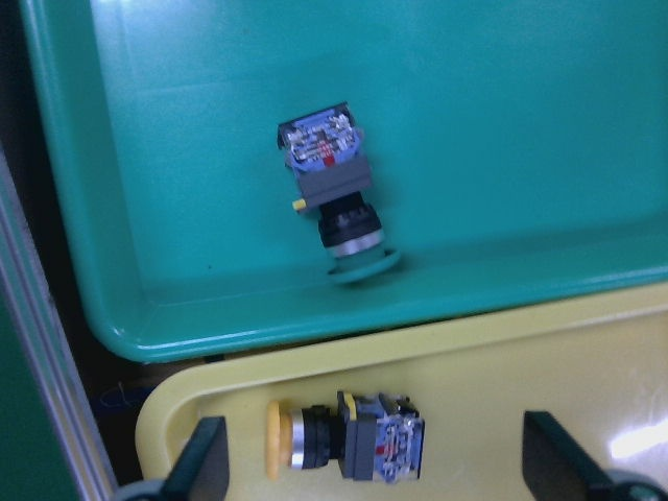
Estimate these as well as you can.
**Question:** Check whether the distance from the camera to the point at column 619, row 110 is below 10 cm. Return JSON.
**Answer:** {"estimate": false}

